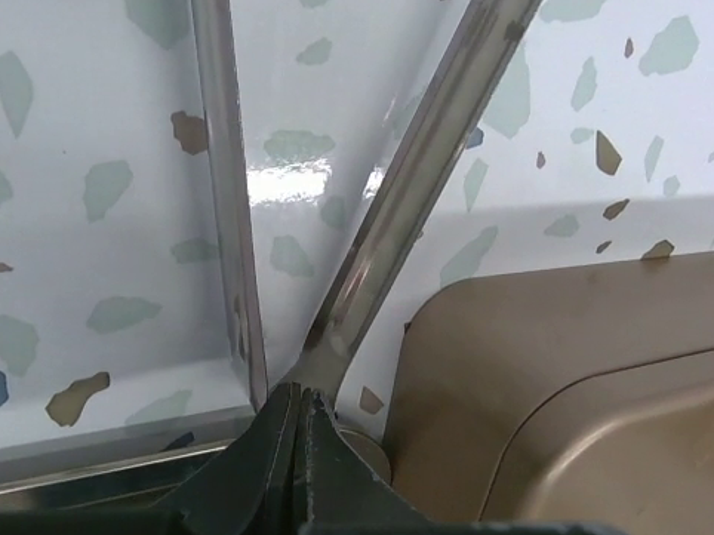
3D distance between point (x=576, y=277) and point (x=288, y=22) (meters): 0.124
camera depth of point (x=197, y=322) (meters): 0.150
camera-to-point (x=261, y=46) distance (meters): 0.127
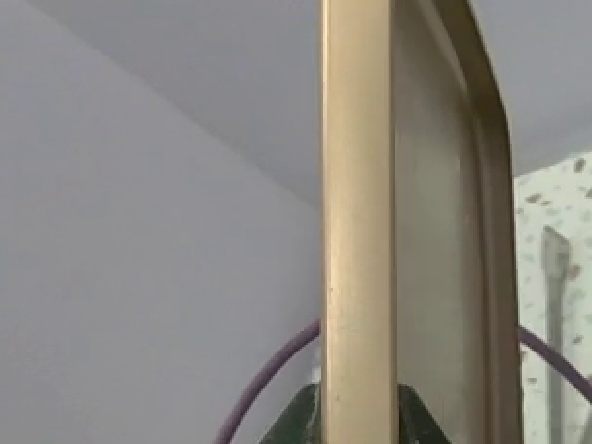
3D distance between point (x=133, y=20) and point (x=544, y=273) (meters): 0.552
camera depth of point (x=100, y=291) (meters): 0.924
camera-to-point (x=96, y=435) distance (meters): 0.873
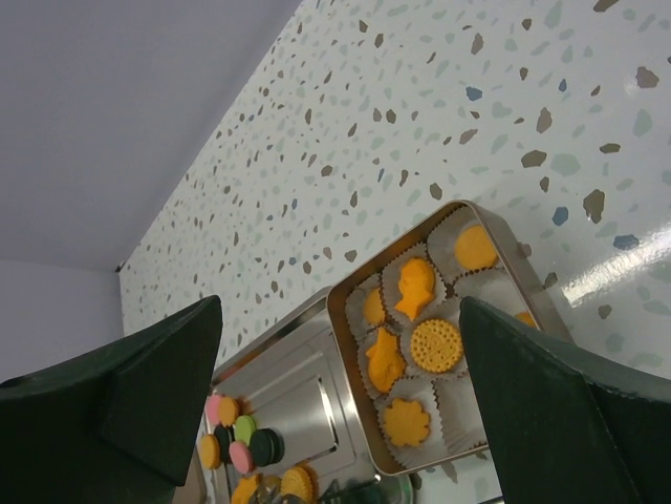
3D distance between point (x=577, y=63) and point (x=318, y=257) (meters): 0.338
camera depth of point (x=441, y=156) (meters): 0.422
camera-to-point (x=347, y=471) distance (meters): 0.445
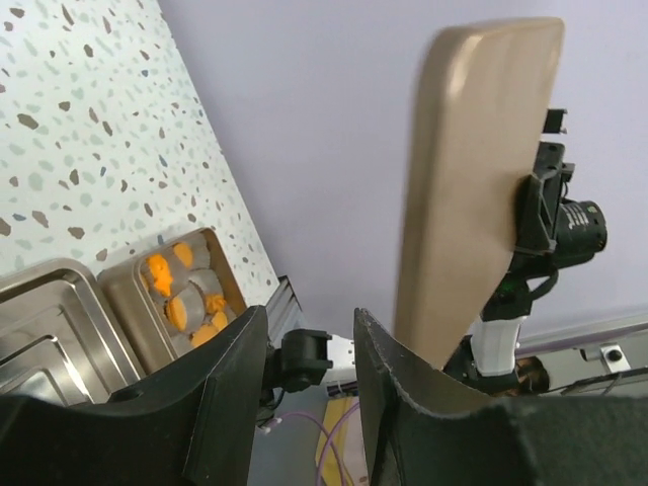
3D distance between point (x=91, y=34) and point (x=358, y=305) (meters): 0.707
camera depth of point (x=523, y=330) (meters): 0.847
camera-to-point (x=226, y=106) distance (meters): 0.814
